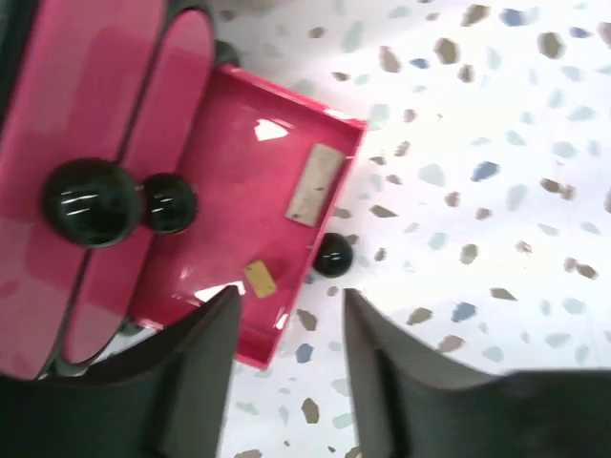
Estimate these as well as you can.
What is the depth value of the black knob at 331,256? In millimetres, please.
239mm
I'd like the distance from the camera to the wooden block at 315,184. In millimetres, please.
265mm
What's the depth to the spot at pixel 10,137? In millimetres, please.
98mm
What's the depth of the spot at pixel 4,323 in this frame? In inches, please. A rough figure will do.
5in
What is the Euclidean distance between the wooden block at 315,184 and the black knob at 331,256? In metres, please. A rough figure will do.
0.06m
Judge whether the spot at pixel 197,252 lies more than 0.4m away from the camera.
no
